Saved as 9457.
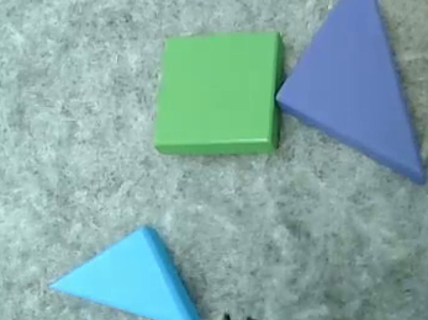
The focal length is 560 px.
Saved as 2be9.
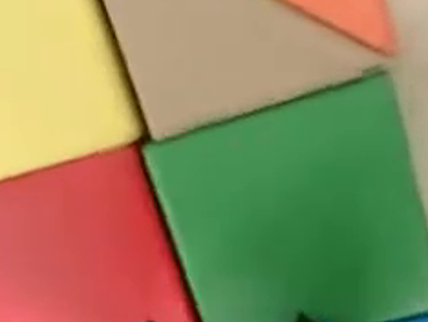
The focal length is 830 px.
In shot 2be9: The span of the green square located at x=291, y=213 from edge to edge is 1.3 in.
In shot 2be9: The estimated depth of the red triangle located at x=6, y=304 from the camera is 4.8 in.
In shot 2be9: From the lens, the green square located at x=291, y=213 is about 4.5 in away.
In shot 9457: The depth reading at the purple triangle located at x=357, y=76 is 6.5 in.
